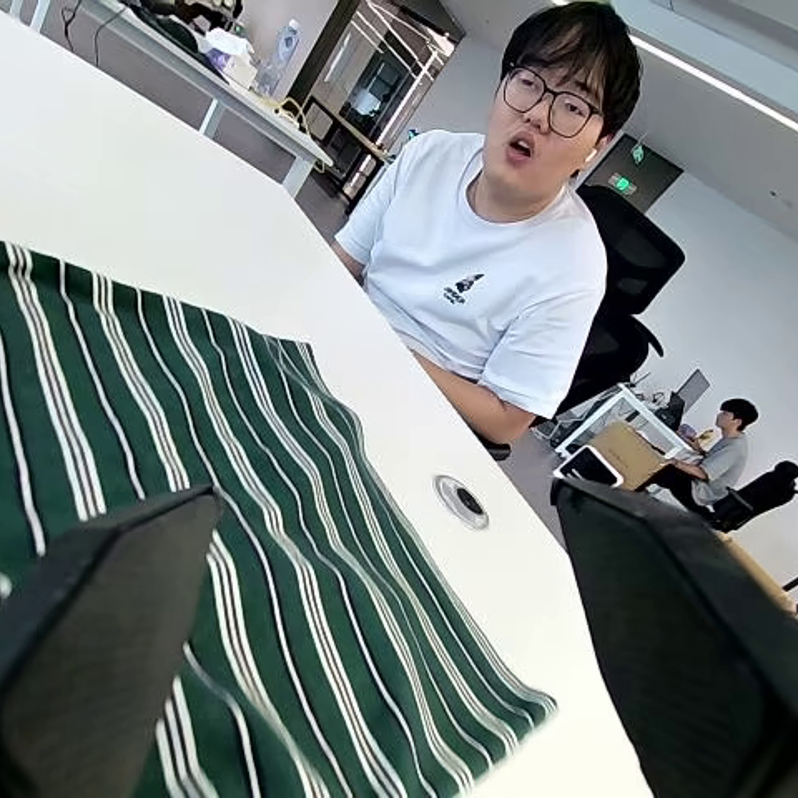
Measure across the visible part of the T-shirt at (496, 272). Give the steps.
Physical size: about 45.5 cm
Edges: (367, 197), (588, 325)
Apparent size = sqrt((588 - 367)^2 + (325 - 197)^2) = 255 px
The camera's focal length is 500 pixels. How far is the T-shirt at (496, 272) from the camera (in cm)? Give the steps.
Distance = focal length * physical size / apparent size = 500 * 45.5 / 255 = 89.2 cm
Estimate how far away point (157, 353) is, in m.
0.28
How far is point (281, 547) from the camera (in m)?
0.23
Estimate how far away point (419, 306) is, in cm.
86.9
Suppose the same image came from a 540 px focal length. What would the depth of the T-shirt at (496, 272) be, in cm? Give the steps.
Distance = focal length * physical size / apparent size = 540 * 45.5 / 255 = 96.4 cm
